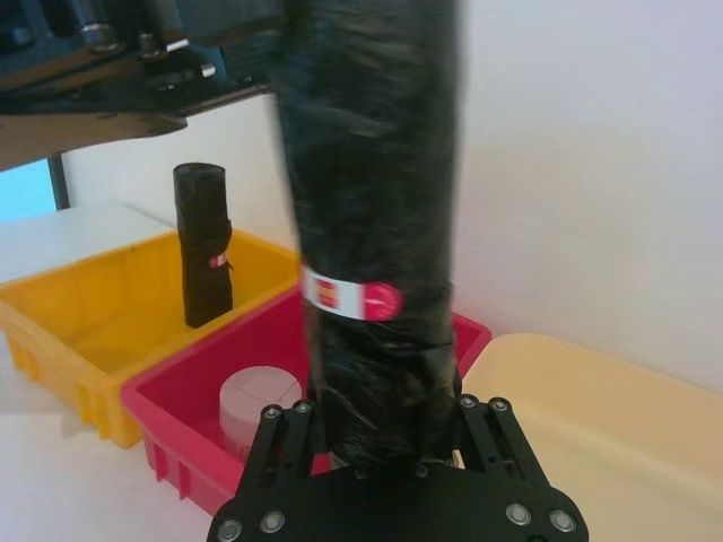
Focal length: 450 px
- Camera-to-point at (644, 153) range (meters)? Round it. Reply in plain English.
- Roughly 0.32 m.
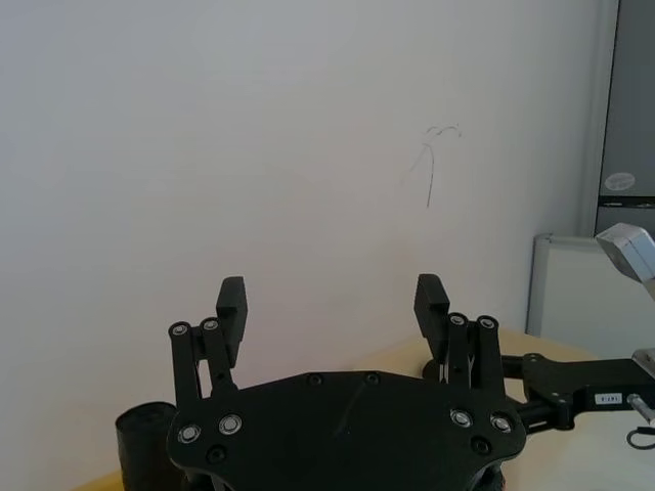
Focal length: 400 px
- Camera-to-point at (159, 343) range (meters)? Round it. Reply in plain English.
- Roughly 0.43 m.
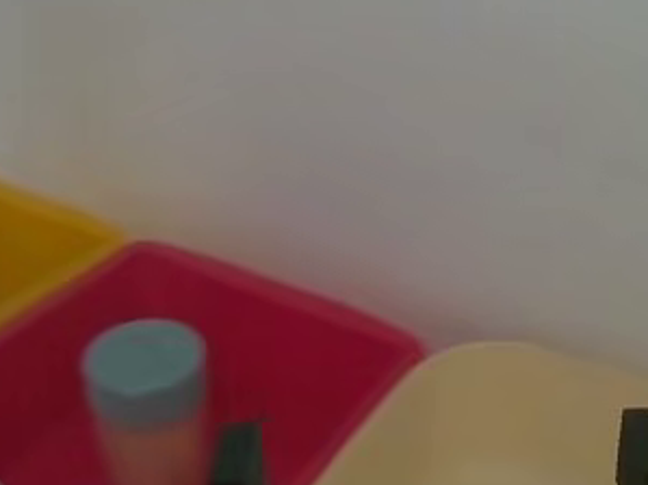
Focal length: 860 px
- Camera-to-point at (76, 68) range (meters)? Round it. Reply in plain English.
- Roughly 0.53 m.
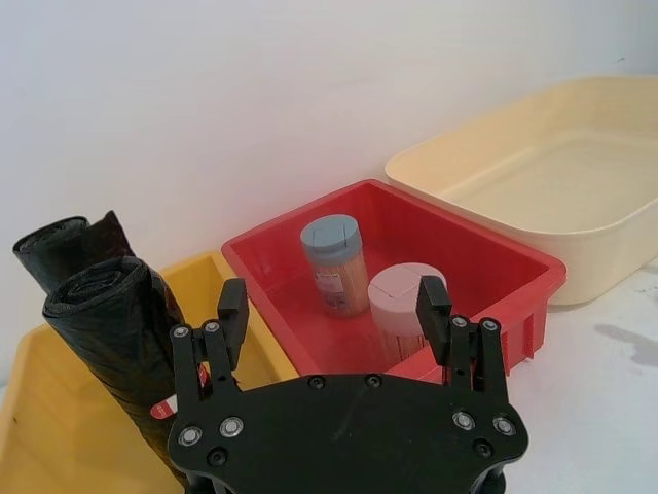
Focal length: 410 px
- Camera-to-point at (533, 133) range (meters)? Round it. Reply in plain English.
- Roughly 0.60 m.
